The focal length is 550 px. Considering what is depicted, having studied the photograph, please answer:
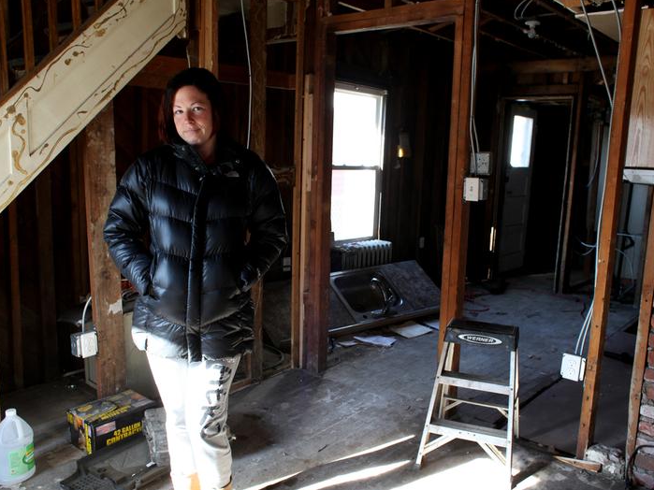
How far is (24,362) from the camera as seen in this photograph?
11.0 ft

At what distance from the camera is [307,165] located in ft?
11.4

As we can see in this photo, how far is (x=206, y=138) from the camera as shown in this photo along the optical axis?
1962 mm

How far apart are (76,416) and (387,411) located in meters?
1.62

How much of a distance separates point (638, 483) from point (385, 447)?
115 centimetres

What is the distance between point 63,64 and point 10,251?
1270mm

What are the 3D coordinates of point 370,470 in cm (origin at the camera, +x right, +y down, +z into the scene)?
(20, 104, 252)

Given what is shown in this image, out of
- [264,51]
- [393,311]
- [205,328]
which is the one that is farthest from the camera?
[393,311]

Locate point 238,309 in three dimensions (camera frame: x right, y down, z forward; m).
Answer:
(-0.32, 0.23, 1.96)

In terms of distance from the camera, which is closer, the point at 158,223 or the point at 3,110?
the point at 158,223

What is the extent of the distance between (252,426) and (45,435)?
3.38ft

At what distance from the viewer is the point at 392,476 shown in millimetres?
2482

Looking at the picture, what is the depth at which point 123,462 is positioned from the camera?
2499 millimetres

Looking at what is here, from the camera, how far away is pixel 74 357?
139 inches

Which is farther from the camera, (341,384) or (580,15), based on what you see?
(341,384)

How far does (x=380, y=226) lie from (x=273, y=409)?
2.79 m

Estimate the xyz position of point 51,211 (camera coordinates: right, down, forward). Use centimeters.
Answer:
(-165, -20, 333)

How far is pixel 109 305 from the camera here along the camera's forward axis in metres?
2.85

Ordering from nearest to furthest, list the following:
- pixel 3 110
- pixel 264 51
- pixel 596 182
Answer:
pixel 3 110
pixel 264 51
pixel 596 182

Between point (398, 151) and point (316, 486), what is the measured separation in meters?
3.81

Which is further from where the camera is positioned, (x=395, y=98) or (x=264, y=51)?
(x=395, y=98)

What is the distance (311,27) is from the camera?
3.38 m

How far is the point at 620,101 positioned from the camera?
2316 mm
